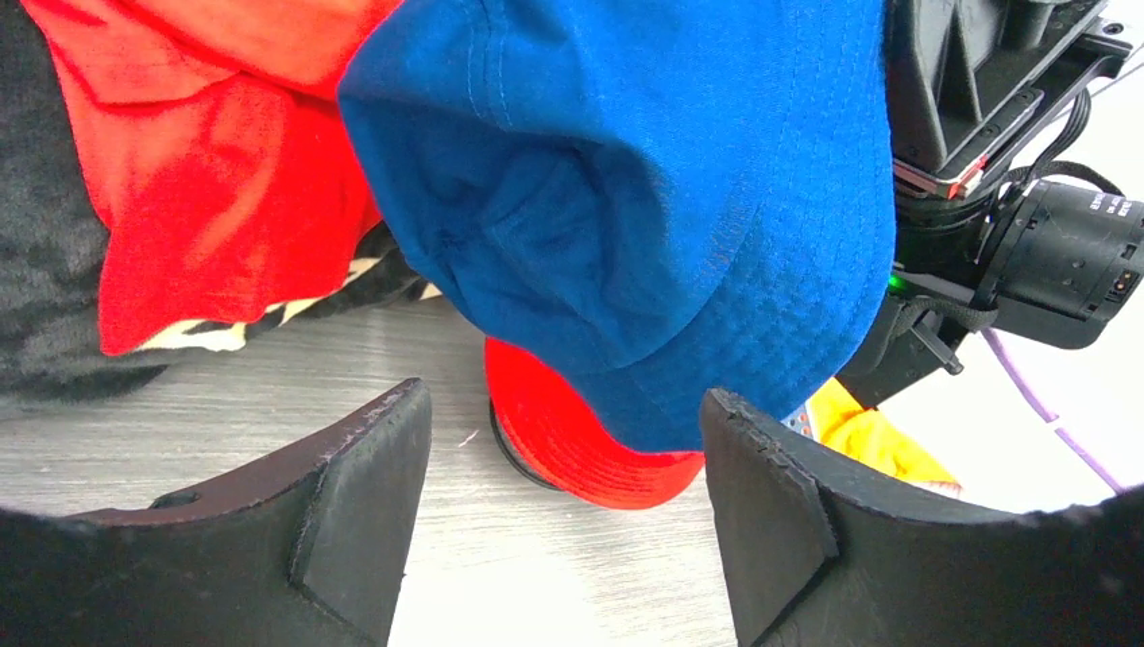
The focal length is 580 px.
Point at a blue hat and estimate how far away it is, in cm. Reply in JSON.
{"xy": [625, 151], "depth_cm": 15.4}
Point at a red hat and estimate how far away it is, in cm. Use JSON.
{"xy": [621, 479], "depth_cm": 44.0}
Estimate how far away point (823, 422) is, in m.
0.631
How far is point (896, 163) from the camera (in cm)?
22.0
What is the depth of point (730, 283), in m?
0.176
